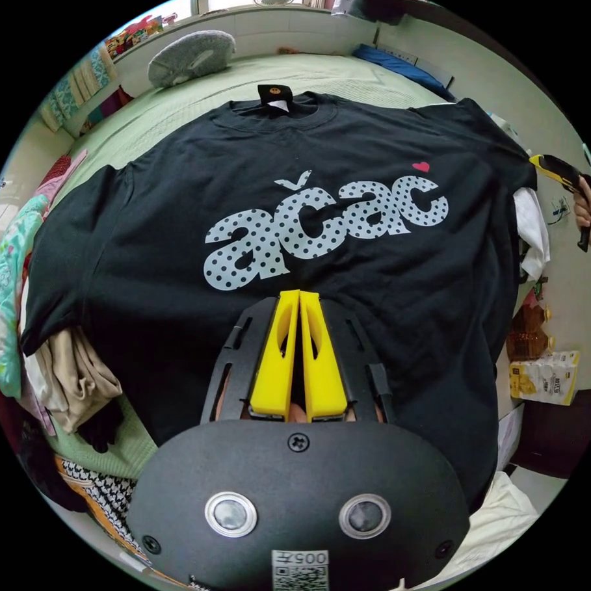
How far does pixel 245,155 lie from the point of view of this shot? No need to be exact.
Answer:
About 209 millimetres
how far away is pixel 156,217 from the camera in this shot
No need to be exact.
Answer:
About 168 millimetres
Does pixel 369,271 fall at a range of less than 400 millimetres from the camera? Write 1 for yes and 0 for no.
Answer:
1
